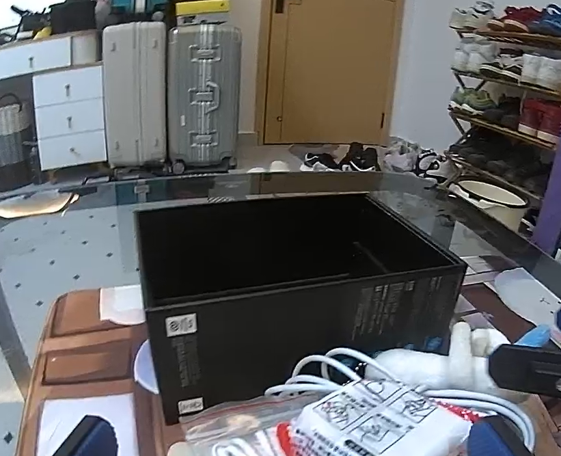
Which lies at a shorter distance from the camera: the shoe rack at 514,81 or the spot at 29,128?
The shoe rack at 514,81.
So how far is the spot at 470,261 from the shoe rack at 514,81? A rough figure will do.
145 centimeters.
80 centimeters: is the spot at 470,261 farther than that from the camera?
No.
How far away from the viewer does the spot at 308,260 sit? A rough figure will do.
33 centimeters.
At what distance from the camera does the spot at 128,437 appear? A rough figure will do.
19 centimeters.
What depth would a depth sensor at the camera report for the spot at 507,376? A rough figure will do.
15 centimeters.
